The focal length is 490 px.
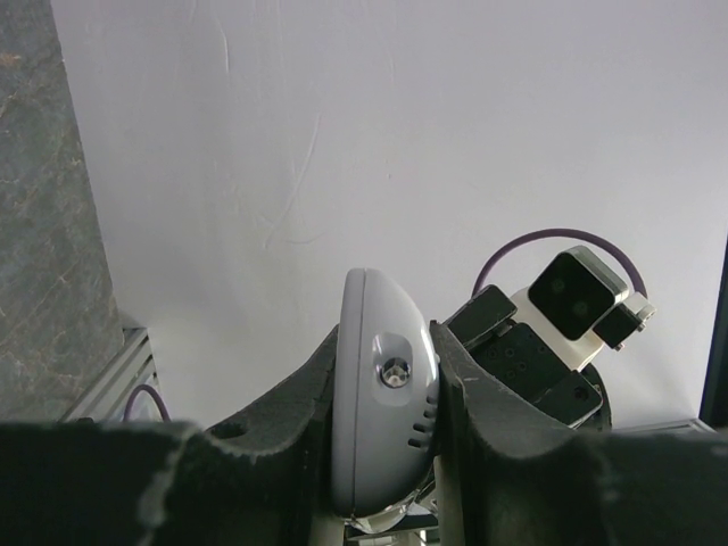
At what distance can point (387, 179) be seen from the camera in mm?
697

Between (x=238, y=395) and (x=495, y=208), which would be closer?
(x=495, y=208)

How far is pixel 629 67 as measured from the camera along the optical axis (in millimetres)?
673

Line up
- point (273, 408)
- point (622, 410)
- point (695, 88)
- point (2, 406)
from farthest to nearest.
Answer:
point (622, 410) → point (695, 88) → point (2, 406) → point (273, 408)

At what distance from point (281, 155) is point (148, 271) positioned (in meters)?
0.249

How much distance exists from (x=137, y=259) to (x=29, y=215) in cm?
22.8

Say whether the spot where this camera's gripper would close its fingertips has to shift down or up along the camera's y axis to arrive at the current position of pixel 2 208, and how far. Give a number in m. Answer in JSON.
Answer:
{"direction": "up", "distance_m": 0.075}

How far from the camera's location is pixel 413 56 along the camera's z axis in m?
0.652

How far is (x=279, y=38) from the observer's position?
0.634 m

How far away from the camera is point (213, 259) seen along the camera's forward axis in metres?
0.711

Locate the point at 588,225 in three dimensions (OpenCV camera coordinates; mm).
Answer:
(351, -74, 740)

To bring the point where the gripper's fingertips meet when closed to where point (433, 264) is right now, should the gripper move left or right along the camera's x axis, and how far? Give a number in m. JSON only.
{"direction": "right", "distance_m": 0.099}

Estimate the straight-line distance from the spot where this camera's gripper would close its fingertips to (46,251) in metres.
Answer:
0.472

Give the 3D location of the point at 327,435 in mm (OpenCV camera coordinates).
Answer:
(-6, 29, 87)

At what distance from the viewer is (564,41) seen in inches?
25.88

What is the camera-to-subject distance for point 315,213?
704mm

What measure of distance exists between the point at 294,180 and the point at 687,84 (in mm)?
593

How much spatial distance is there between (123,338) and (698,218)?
874 mm

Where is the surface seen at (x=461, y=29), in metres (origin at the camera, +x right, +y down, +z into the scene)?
(0.131, -0.327, 0.645)

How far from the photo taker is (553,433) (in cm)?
7.0

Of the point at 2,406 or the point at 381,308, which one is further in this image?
the point at 2,406

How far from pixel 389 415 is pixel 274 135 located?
630 millimetres

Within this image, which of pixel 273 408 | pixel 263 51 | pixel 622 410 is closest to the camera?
pixel 273 408

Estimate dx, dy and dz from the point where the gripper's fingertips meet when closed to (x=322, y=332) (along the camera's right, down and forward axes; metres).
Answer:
(-0.071, 0.072, 0.609)

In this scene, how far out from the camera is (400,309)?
0.094 meters

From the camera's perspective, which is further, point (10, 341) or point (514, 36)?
point (514, 36)

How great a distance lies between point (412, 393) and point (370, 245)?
0.638 meters
